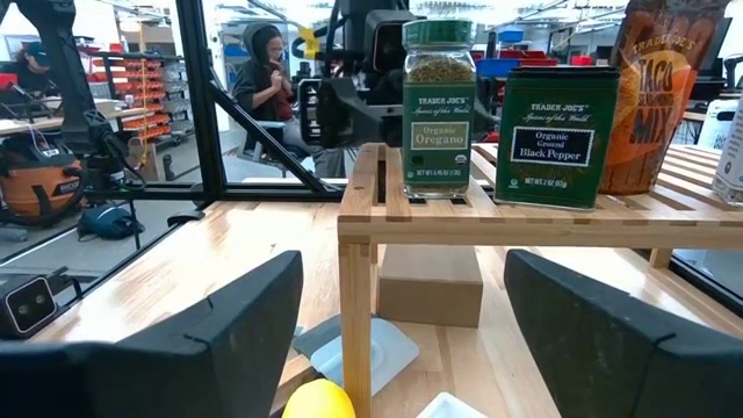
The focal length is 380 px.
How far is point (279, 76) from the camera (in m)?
2.229
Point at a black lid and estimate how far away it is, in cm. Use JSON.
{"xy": [571, 71], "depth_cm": 21.1}
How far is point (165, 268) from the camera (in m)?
0.503
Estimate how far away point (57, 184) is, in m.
2.518
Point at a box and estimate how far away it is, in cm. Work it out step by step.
Pixel: (430, 273)
Edge pixels: (380, 281), (482, 287)
Size in the image = √((482 − 380)² + (287 − 281)²) = 102 px
Physical size ≈ 10.0 cm
Depth = focal length × physical size / size in the image = 380 × 10.0 / 102 = 37.3 cm
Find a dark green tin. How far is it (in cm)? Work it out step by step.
Pixel: (561, 98)
Edge pixels: (549, 205), (563, 67)
Size in the image = √((563 − 549)² + (205 − 67)²) = 139 px
Physical size ≈ 8.1 cm
Depth = focal length × physical size / size in the image = 380 × 8.1 / 139 = 22.1 cm
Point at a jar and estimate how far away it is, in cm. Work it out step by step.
Pixel: (437, 40)
Edge pixels: (404, 109), (473, 109)
Size in the image = 473 − 404 = 69 px
Physical size ≈ 4.0 cm
Depth = focal length × physical size / size in the image = 380 × 4.0 / 69 = 22.0 cm
